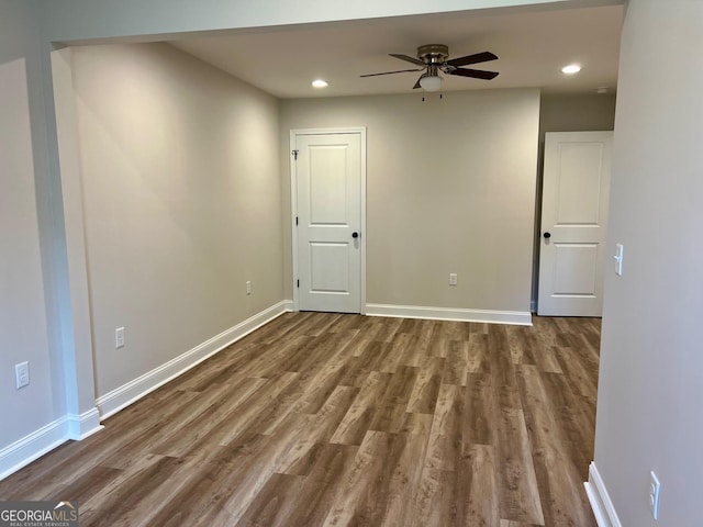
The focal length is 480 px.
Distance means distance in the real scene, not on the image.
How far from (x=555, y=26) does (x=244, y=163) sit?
2.94 metres

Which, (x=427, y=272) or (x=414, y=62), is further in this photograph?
(x=427, y=272)

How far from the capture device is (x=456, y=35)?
3.26 meters

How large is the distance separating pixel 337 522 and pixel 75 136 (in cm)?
242

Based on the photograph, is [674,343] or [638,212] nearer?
[674,343]

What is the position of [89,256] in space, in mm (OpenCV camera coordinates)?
(-1571, -43, 2871)

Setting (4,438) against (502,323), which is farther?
(502,323)

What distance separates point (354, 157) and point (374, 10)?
330 cm

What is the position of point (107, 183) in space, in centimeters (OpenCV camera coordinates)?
(-153, -50, 300)

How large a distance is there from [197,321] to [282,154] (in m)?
2.44

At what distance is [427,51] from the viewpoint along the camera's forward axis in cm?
347

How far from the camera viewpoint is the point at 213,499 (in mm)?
2197

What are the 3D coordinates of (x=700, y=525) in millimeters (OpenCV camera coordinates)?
(841, 632, 1154)

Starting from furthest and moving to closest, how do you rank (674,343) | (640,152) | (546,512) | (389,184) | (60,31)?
(389,184)
(60,31)
(546,512)
(640,152)
(674,343)

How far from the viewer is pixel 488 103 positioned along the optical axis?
5.03 m

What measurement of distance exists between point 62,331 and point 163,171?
1366 millimetres

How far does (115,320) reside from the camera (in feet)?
10.2

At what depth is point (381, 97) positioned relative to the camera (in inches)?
208

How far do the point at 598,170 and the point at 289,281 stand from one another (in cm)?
373

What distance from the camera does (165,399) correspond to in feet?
10.8

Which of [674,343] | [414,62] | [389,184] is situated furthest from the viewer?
[389,184]

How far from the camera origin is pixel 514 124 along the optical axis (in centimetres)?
499

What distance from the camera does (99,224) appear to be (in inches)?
116
